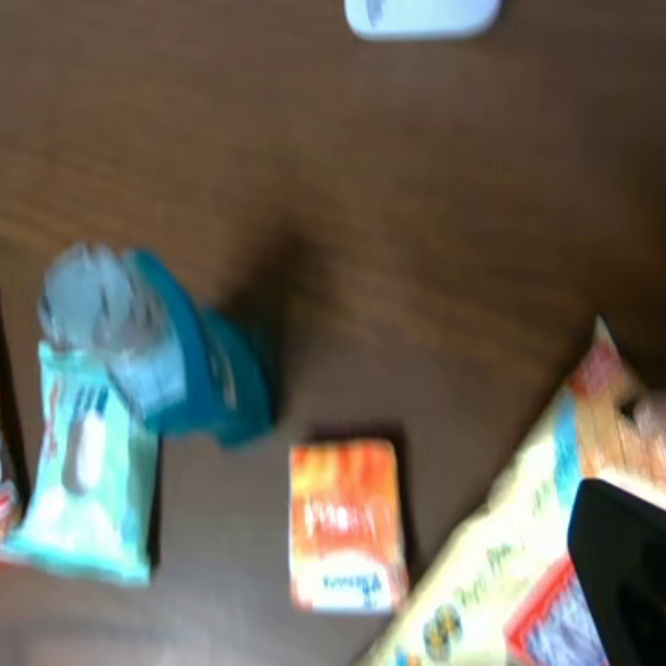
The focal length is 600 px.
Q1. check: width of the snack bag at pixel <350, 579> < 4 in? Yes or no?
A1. yes

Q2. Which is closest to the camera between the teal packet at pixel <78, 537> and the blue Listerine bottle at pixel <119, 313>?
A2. Should be the blue Listerine bottle.

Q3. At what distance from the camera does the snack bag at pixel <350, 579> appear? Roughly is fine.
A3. Its depth is about 11 in.

